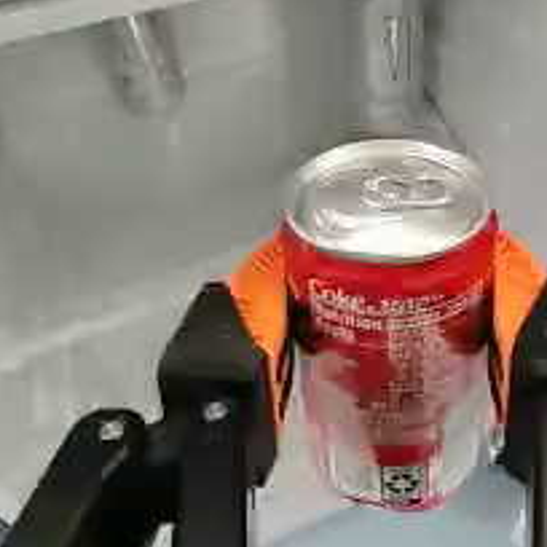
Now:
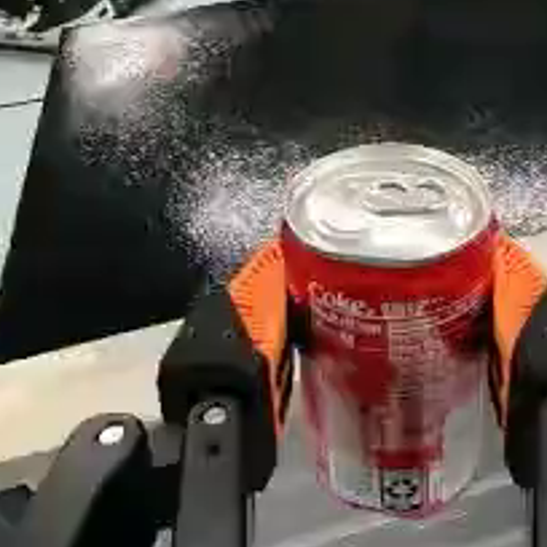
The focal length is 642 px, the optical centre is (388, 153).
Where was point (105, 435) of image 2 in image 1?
on the gripper
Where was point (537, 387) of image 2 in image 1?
on the gripper
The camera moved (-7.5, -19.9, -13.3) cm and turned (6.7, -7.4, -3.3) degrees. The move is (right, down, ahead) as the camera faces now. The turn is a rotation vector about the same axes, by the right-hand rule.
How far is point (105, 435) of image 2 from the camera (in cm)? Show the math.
Match in image 1: it moves with the camera, so can't triangulate
Depth ≈ 12.2 cm
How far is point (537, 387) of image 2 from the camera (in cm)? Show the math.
Match in image 1: it moves with the camera, so can't triangulate
Depth ≈ 13.2 cm
